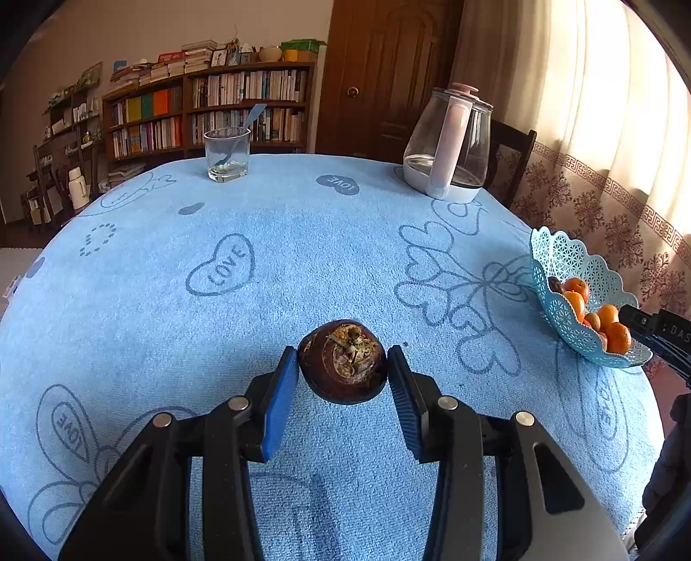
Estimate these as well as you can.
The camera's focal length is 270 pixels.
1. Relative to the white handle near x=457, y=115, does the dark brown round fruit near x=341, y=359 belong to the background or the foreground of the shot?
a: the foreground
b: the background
a
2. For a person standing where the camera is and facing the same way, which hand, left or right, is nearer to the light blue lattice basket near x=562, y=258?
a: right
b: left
a
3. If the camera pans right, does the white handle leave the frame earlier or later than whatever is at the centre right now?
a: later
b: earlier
a
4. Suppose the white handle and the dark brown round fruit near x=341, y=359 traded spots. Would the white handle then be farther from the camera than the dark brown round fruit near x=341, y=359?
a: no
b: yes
a
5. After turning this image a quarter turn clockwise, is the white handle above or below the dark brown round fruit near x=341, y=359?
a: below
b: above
a
